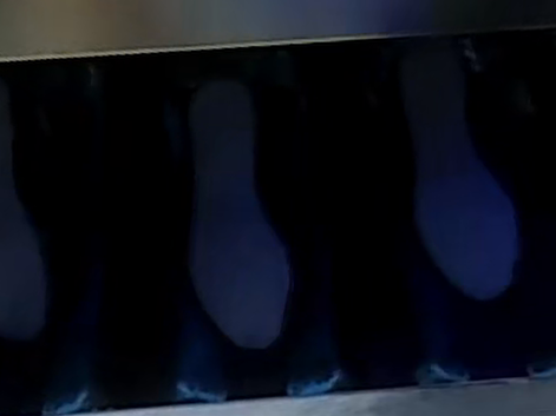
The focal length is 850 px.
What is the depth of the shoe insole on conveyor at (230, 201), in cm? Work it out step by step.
Edges: (203, 84), (263, 348)
Real size ≈ 22.0 cm
Size in pixels = √((263 − 203)² + (348 − 84)²) = 271 px
Depth = focal length × real size ÷ size in pixels = 850 × 22.0 ÷ 271 = 69.0 cm
